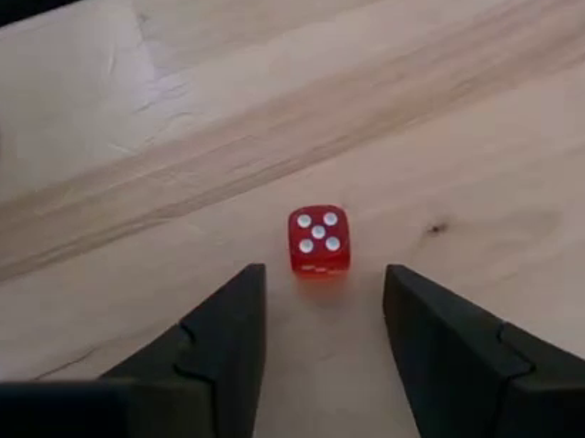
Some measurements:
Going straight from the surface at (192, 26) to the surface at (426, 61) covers 75 mm.
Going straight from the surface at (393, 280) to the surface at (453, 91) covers 64 mm.
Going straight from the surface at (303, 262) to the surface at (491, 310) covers 45 mm.
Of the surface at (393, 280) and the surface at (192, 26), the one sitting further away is the surface at (192, 26).
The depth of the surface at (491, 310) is 108 mm.
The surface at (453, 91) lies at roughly 133 mm from the camera.
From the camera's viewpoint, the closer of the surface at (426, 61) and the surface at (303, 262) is the surface at (303, 262).
